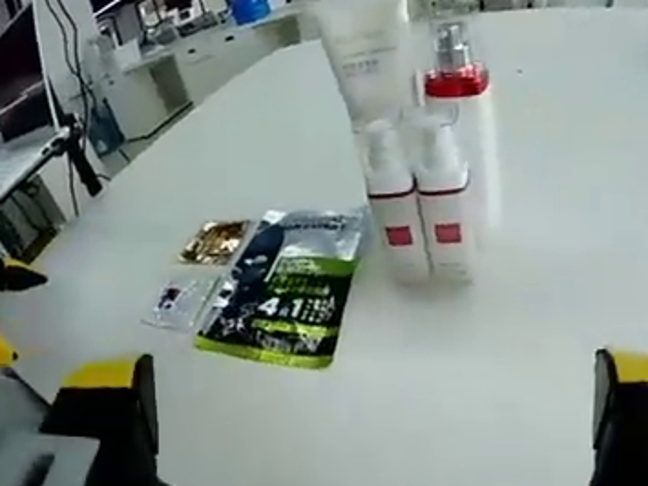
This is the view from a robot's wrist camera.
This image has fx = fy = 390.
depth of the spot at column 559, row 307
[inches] ~8.1 in.
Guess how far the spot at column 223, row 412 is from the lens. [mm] ~230 mm.
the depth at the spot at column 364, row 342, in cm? ~24.0 cm.
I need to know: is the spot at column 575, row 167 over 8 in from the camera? Yes.
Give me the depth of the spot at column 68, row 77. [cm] ~323.7 cm.
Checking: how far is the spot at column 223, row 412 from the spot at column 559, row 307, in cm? ~22.3 cm.
